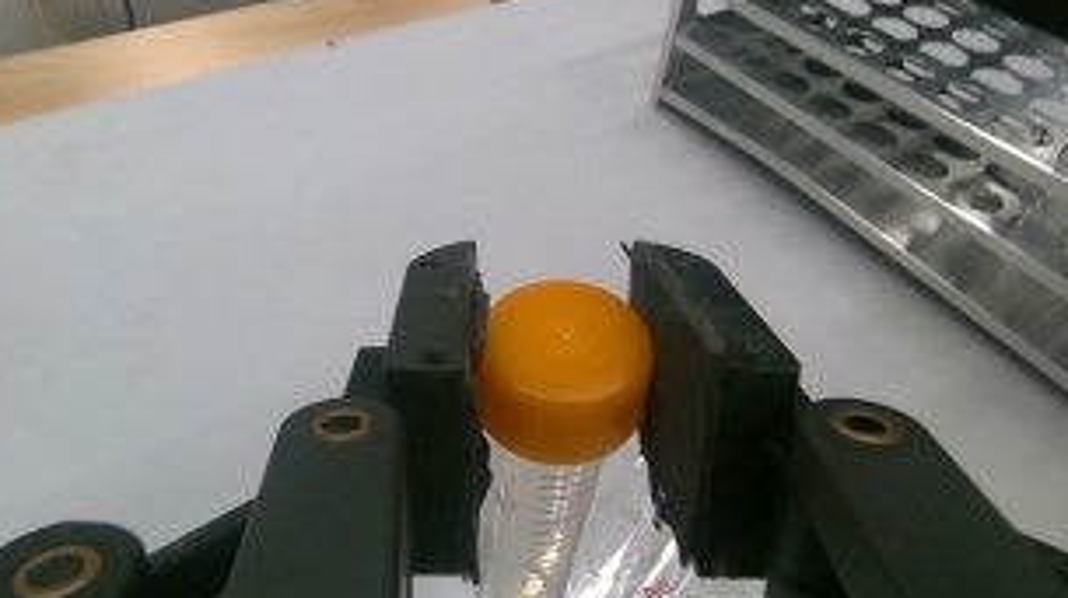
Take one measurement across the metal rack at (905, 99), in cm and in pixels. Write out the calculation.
Real size ≈ 11.2 cm
Opposite edges: (885, 249), (1044, 36)
Size in the image = sqrt((1044 - 885)^2 + (249 - 36)^2) = 266 px
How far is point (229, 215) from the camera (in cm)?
31.8
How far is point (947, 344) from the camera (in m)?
0.292
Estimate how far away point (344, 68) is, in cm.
40.4
